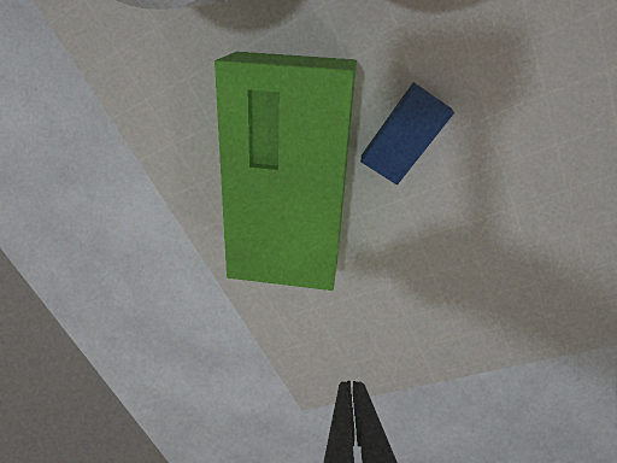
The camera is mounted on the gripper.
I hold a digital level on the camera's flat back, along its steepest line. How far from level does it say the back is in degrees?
Approximately 30°.
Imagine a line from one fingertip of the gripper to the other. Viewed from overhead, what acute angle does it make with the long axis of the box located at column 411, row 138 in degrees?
Approximately 58°.
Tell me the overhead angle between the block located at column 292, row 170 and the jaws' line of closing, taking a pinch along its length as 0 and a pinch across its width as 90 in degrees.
Approximately 87°.
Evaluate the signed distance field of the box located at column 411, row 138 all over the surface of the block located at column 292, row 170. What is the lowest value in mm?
Approximately 9 mm.
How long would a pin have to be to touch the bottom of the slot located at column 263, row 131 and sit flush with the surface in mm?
Approximately 7 mm.
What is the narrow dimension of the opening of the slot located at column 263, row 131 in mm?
Approximately 17 mm.
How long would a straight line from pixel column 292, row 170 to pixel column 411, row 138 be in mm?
Approximately 75 mm.
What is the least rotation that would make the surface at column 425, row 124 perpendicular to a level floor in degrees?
Approximately 90°.
